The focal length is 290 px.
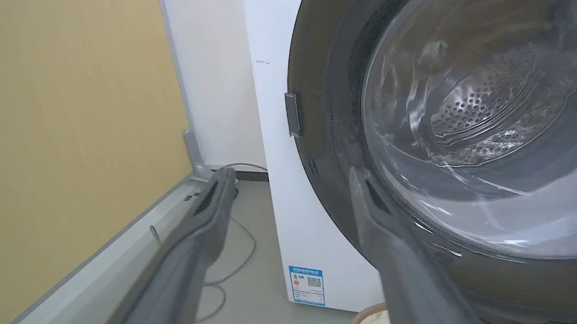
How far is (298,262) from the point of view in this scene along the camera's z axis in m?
0.570

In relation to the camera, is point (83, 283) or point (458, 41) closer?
point (458, 41)

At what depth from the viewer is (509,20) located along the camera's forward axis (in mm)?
322

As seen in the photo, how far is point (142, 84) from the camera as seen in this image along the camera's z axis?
0.882 m

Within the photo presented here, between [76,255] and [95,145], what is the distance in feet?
0.942

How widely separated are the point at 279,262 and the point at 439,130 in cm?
55.5

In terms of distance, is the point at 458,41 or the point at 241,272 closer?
the point at 458,41

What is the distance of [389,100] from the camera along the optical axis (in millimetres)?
404

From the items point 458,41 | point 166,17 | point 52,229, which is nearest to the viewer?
point 458,41

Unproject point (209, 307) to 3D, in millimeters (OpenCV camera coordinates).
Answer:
(-190, 350, 697)

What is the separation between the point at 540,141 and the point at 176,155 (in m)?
1.032

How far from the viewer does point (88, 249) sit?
30.69 inches

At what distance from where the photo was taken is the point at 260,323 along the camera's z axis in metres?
0.644

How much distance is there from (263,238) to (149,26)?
2.403ft

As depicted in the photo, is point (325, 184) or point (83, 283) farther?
point (83, 283)

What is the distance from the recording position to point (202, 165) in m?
1.183

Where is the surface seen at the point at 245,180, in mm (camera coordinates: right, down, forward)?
(-177, 77, 1198)

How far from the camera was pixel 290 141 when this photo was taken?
0.442 meters

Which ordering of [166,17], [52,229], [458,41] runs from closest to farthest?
1. [458,41]
2. [52,229]
3. [166,17]

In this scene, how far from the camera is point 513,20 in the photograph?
321 millimetres

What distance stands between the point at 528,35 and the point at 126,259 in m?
1.064

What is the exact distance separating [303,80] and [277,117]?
3.21 inches

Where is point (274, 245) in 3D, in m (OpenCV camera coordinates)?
(-0.043, 0.249, 0.856)
